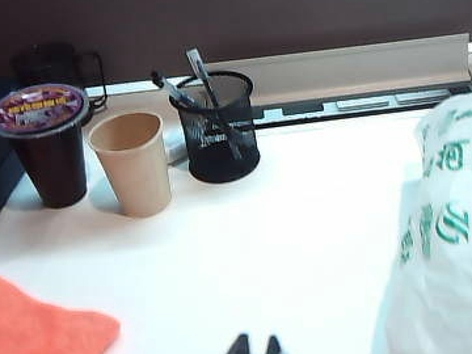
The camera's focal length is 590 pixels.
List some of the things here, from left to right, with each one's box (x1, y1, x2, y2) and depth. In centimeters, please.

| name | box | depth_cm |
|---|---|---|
| black mug | [10, 42, 108, 114] | 77.9 |
| brown paper cup | [88, 111, 170, 218] | 63.7 |
| black mesh pen holder | [170, 71, 260, 184] | 65.3 |
| pen | [186, 49, 243, 161] | 66.8 |

